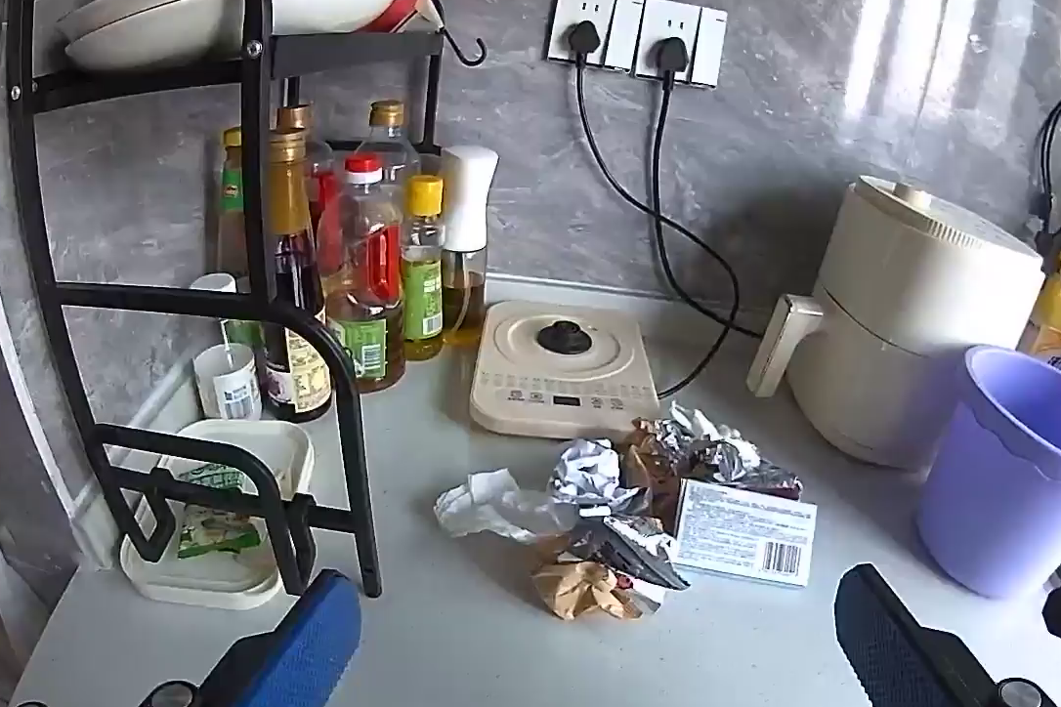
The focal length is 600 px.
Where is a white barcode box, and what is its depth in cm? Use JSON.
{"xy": [728, 531], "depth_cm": 42.2}
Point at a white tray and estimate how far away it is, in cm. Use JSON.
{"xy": [223, 580], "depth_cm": 32.4}
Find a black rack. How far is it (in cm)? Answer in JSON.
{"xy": [266, 60], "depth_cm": 18.7}
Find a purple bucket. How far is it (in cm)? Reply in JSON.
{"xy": [1037, 456], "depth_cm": 34.3}
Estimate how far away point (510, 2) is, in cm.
50.6
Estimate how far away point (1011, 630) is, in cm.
40.3
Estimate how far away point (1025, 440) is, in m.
0.349
